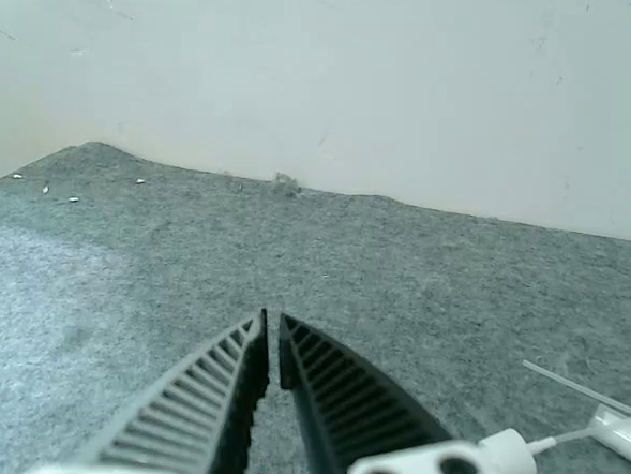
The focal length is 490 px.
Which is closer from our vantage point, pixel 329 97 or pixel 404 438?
pixel 404 438

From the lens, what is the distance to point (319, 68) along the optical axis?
0.485m

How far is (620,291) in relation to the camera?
435mm

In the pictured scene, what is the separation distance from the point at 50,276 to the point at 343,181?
31.3cm

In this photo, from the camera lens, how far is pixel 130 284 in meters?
0.412

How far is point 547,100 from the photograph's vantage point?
0.457 metres

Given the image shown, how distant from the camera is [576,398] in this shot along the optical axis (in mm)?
347

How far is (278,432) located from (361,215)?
261mm

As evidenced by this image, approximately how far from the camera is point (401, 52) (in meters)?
0.458

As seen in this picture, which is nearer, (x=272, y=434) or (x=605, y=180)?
(x=272, y=434)

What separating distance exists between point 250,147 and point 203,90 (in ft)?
0.262

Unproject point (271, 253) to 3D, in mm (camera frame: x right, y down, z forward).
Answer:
(-41, 16, 456)

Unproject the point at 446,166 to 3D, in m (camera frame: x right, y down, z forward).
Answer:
(0.139, -0.075, 0.522)

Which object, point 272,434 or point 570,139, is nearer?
point 272,434

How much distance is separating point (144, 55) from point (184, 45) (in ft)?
0.170

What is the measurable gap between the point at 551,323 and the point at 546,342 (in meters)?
0.023

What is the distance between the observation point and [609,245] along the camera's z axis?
1.584ft

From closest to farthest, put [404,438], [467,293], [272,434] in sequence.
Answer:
[404,438], [272,434], [467,293]

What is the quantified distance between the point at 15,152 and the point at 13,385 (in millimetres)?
442

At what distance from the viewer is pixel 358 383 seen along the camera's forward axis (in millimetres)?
97

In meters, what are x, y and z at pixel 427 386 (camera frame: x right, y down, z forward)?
(0.080, 0.107, 0.350)

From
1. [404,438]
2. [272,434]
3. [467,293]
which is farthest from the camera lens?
[467,293]

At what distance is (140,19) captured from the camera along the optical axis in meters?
0.497
